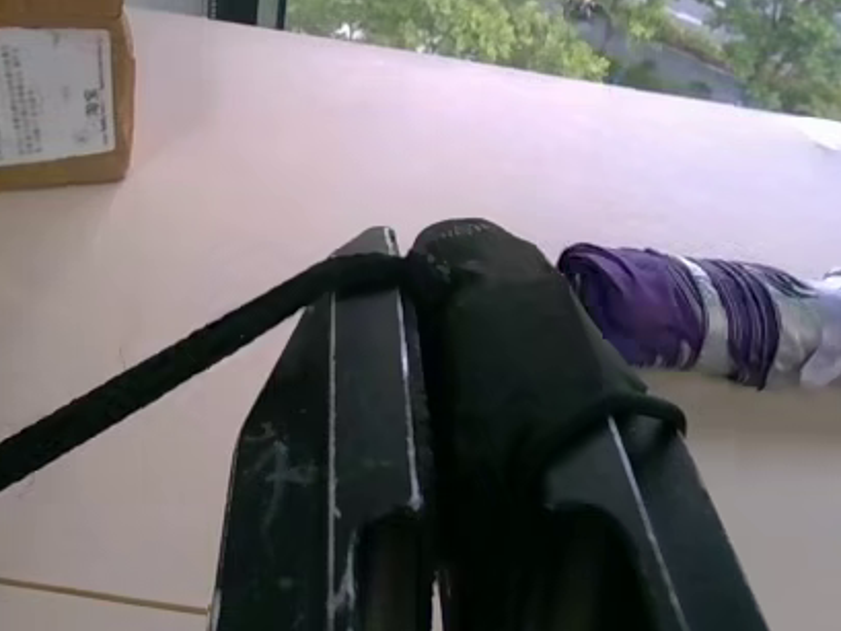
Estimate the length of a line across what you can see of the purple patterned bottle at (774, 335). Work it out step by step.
Actual span ≈ 4.7 cm
Endpoints: (770, 386), (781, 270)
Span in pixels = sqrt((781 - 770)^2 + (386 - 270)^2) = 117 px
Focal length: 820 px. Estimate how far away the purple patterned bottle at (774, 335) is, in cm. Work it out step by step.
Distance = focal length * actual span / span in pixels = 820 * 4.7 / 117 = 32.9 cm
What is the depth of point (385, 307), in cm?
7.5
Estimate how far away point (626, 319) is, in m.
0.293
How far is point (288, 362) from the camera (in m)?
0.070
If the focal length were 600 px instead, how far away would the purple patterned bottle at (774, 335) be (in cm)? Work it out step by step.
Distance = focal length * actual span / span in pixels = 600 * 4.7 / 117 = 24.1 cm
